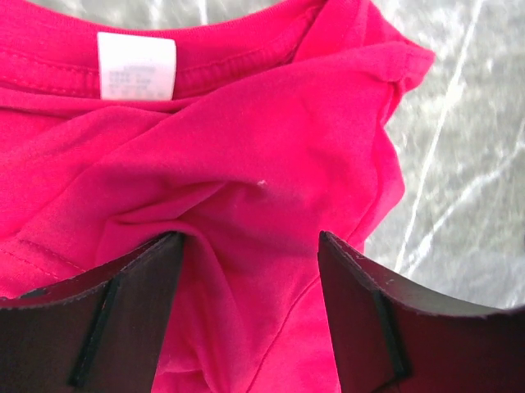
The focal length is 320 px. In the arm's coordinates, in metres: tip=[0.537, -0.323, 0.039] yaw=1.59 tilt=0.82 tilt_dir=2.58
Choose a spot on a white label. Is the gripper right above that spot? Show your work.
White label: pixel (137, 65)
Going straight down, the gripper lands at: (246, 235)
Offset right in the image ≈ -0.043 m
Offset up in the image ≈ 0.072 m
Image right, in the arm's axes = (cos(yaw), sin(yaw)) = (cos(1.59), sin(1.59)) = (-0.019, 1.000)
Image up, in the arm's axes = (-sin(yaw), cos(yaw)) = (-1.000, -0.019)
Move = offset right × image right + offset up × image up = -0.043 × (-0.019, 1.000) + 0.072 × (-1.000, -0.019) = (-0.071, -0.044) m
New position = tip + move = (0.537, -0.323) + (-0.071, -0.044) = (0.466, -0.367) m
Length of the move = √((-0.071)² + (-0.044)²) = 0.084 m
Lined up (within 0.02 m)? 0.084 ≥ 0.02, so no
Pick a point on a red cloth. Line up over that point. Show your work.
Red cloth: pixel (268, 151)
Going straight down, the gripper lands at: (246, 235)
Offset right in the image ≈ 0.009 m
Offset up in the image ≈ 0.039 m
Image right, in the arm's axes = (cos(yaw), sin(yaw)) = (cos(1.59), sin(1.59)) = (-0.019, 1.000)
Image up, in the arm's axes = (-sin(yaw), cos(yaw)) = (-1.000, -0.019)
Move = offset right × image right + offset up × image up = 0.009 × (-0.019, 1.000) + 0.039 × (-1.000, -0.019) = (-0.039, 0.008) m
New position = tip + move = (0.537, -0.323) + (-0.039, 0.008) = (0.498, -0.315) m
Length of the move = √((-0.039)² + 0.008²) = 0.040 m
Lined up before the move (within 0.02 m)? 0.040 ≥ 0.02, so no
